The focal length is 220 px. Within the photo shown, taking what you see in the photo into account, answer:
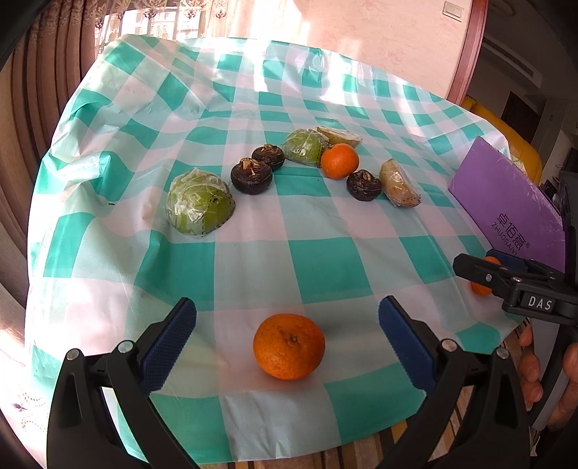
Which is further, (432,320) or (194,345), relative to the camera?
(432,320)

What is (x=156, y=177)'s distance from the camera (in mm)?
184

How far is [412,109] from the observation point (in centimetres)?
51.6

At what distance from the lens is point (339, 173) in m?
0.23

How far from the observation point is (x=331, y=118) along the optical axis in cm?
43.3

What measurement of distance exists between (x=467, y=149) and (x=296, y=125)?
45.7 cm

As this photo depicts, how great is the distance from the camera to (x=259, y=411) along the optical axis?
0.289ft

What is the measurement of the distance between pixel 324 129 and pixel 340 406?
1.012 feet

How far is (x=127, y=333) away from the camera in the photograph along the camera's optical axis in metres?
0.08

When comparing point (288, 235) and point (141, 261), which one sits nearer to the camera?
point (141, 261)

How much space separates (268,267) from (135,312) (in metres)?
0.09

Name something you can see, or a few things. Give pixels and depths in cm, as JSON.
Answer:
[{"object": "orange", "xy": [288, 346], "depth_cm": 9.3}]

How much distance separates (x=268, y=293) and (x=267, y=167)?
12.1cm

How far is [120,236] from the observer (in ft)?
0.44

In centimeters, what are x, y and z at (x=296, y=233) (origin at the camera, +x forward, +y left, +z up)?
(18.1, -0.7, 0.3)

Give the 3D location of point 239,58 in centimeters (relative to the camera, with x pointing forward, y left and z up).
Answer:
(41.5, 12.1, 45.0)

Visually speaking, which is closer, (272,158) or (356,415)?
(356,415)

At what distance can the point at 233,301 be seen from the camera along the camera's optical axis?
5.26 inches
